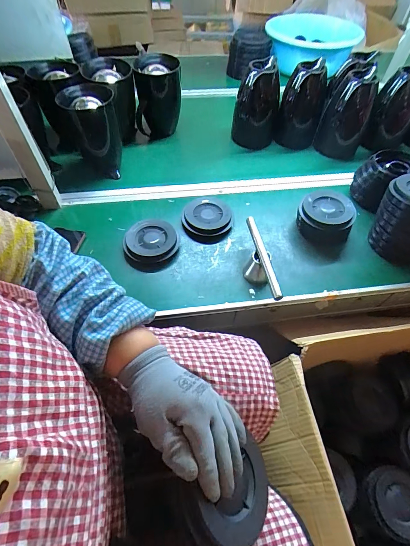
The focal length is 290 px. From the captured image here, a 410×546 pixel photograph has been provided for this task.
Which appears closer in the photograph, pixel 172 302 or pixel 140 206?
pixel 172 302

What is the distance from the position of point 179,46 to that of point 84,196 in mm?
1677

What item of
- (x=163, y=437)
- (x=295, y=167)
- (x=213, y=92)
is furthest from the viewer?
(x=213, y=92)

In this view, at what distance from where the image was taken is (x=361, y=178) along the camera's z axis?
2.497 ft

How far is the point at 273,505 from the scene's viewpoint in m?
0.352

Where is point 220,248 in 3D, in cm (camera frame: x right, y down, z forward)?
(3.4, -5.5, 66.0)

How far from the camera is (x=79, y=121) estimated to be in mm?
733

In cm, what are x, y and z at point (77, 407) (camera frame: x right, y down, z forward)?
(-10.9, 11.5, 25.0)

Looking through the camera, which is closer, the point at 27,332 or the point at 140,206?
the point at 27,332

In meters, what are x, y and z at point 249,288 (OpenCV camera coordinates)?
(0.092, 0.032, 0.607)

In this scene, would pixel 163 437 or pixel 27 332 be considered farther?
pixel 163 437

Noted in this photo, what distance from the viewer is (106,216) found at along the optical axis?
70.1cm

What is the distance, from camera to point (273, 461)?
0.518 m

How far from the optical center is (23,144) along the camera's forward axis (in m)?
0.582

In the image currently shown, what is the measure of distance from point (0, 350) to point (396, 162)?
0.850 meters

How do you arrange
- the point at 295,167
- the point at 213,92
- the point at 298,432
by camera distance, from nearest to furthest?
the point at 298,432, the point at 295,167, the point at 213,92

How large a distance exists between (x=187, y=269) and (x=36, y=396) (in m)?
0.428

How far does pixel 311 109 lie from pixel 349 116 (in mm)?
116

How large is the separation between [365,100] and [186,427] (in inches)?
37.08

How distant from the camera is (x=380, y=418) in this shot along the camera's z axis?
0.674m

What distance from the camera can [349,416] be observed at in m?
0.693

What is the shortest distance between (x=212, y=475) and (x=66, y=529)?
12.1cm

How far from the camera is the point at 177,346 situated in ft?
1.410
